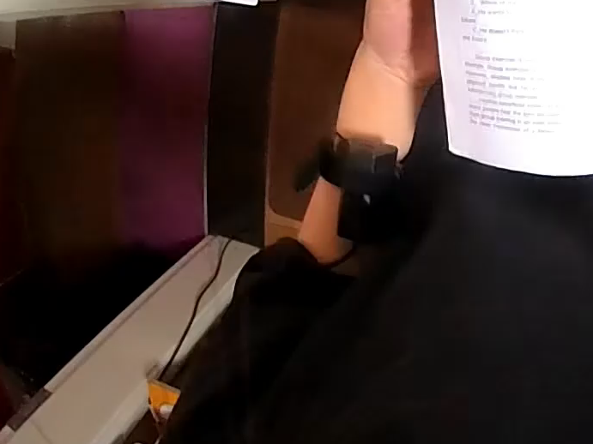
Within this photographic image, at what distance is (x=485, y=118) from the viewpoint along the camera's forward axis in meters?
0.283

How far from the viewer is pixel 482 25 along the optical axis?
24.8cm

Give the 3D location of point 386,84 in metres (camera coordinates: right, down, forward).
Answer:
(0.060, -0.094, 0.348)

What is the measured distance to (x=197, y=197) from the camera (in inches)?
70.78

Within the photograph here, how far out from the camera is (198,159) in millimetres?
1735

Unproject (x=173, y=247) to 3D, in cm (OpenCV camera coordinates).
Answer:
(-45.1, 10.4, 188.3)

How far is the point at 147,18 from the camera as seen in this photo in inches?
65.58

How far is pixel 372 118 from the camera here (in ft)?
1.196

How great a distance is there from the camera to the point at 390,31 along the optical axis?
0.312 metres

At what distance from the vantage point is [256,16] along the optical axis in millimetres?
1514

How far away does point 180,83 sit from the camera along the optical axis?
167.4 centimetres

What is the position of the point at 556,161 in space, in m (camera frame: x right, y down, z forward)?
(0.148, -0.033, 0.272)
